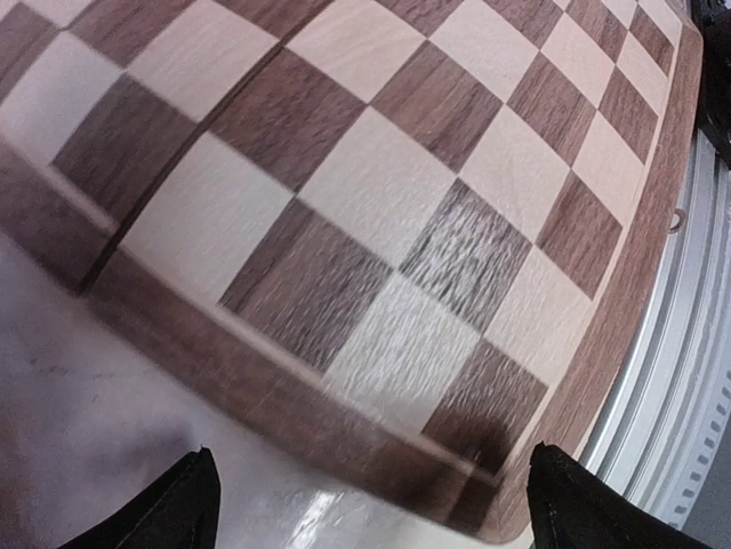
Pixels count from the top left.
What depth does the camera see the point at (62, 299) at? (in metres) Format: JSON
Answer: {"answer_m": 0.098}
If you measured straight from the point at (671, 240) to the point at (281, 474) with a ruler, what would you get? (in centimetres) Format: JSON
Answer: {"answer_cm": 19.9}
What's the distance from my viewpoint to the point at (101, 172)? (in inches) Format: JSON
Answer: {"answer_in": 3.1}
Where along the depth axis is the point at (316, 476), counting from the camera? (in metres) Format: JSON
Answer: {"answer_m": 0.115}
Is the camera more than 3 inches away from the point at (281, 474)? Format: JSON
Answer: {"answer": true}
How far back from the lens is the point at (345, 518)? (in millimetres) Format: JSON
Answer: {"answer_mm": 117}
